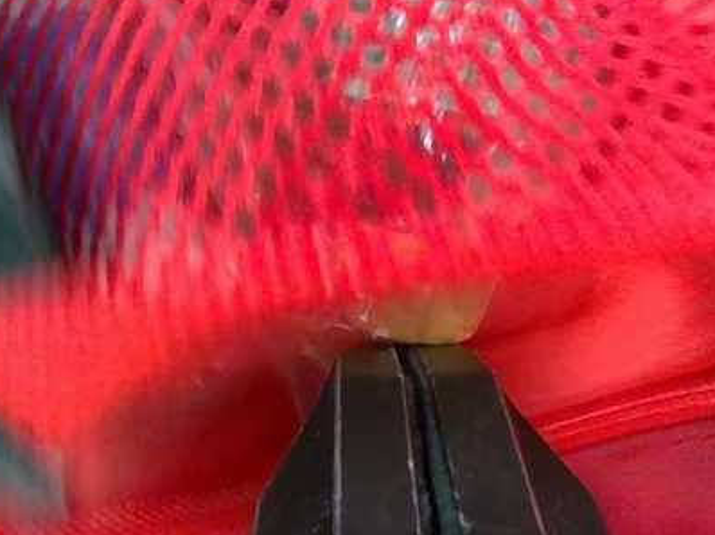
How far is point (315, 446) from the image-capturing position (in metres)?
0.066

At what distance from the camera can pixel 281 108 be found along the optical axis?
0.075 metres

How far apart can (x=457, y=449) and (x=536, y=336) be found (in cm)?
3.3

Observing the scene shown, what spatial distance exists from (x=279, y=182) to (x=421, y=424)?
29mm

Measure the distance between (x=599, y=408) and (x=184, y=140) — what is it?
0.214 feet

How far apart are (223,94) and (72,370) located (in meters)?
0.033

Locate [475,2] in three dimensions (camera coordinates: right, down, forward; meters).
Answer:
(0.012, -0.027, 0.075)

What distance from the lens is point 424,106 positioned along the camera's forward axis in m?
0.074

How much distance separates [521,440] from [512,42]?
41 mm

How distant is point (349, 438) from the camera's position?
6.5 cm

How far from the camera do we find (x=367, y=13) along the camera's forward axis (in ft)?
0.241

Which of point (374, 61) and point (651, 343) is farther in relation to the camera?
point (651, 343)

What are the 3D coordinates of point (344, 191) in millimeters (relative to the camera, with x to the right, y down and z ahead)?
(-2, -8, 75)

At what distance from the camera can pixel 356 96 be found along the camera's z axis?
0.075 metres

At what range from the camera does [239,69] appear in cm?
7.6

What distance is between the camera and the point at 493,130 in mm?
74

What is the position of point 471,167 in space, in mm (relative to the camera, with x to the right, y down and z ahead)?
(12, -10, 76)

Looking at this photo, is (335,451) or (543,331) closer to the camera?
(335,451)

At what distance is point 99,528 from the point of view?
0.273ft

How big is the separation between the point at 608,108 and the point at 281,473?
5.1 centimetres
